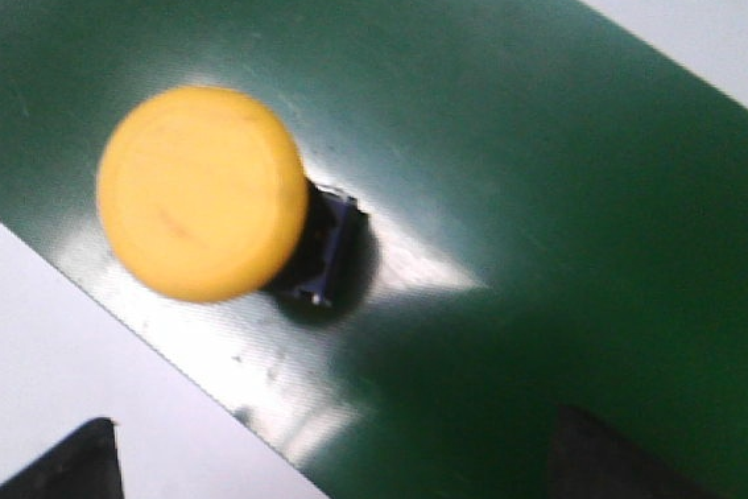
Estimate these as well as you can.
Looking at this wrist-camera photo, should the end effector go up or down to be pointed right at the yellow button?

up

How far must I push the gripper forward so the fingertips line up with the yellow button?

9 mm

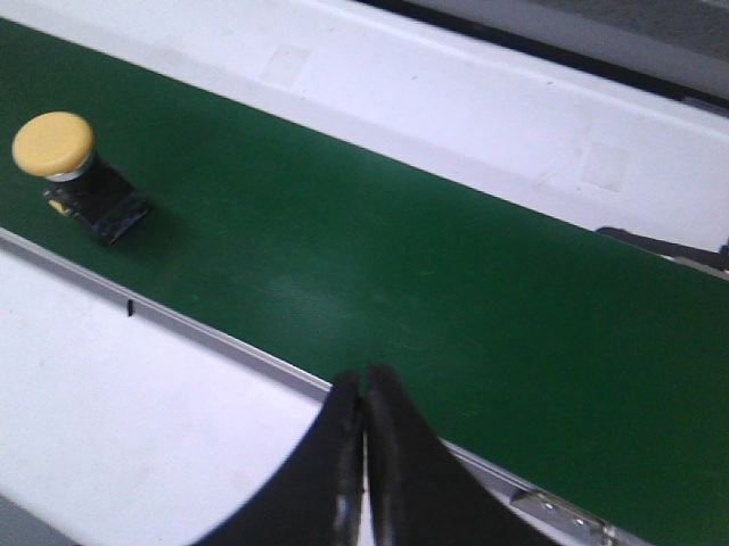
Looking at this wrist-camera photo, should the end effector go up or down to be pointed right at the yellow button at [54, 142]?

up

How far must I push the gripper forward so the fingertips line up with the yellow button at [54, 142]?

185 mm

